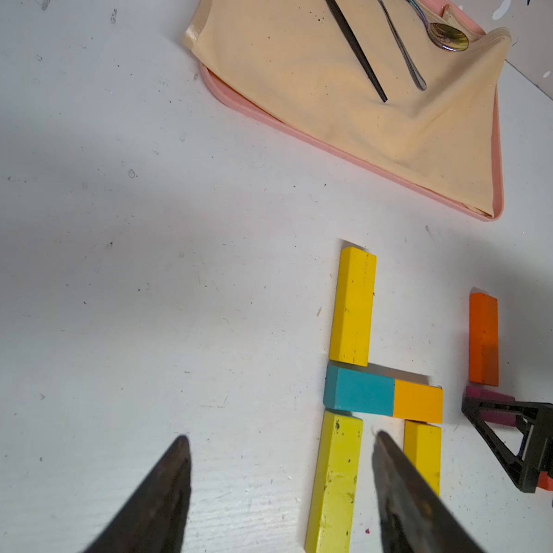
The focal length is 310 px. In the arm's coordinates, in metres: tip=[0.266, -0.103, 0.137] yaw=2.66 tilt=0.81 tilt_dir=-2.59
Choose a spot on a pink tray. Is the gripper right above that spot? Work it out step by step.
Pink tray: at (218, 87)
Where the gripper would land: (190, 390)
Gap right in the picture: about 0.007 m
Gap up in the picture: about 0.206 m
Picture right, in the arm's axes = (cos(yaw), sin(yaw)) = (cos(2.66), sin(2.66)) = (-0.886, 0.463)
Picture up, in the arm's axes = (-sin(yaw), cos(yaw)) = (-0.463, -0.886)
Move = gap right * picture right + gap up * picture up = 0.007 * (-0.886, 0.463) + 0.206 * (-0.463, -0.886) = (-0.102, -0.179) m
Target = tip + move = (0.266, -0.103) + (-0.102, -0.179) = (0.164, -0.282) m
Length of the move = sqrt((-0.102)^2 + (-0.179)^2) = 0.206 m
Lined up (within 0.02 m)? 0.206 >= 0.02, so no
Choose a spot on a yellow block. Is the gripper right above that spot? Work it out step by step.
Yellow block: at (328, 532)
Where the gripper would land: (190, 390)
Gap right in the picture: about 0.096 m
Gap up in the picture: about -0.093 m
Picture right, in the arm's axes = (cos(yaw), sin(yaw)) = (cos(2.66), sin(2.66)) = (-0.886, 0.463)
Picture up, in the arm's axes = (-sin(yaw), cos(yaw)) = (-0.463, -0.886)
Move = gap right * picture right + gap up * picture up = 0.096 * (-0.886, 0.463) + (-0.093) * (-0.463, -0.886) = (-0.042, 0.127) m
Target = tip + move = (0.266, -0.103) + (-0.042, 0.127) = (0.224, 0.024) m
Length of the move = sqrt((-0.042)^2 + 0.127^2) = 0.134 m
Lined up (within 0.02 m)? 0.134 >= 0.02, so no
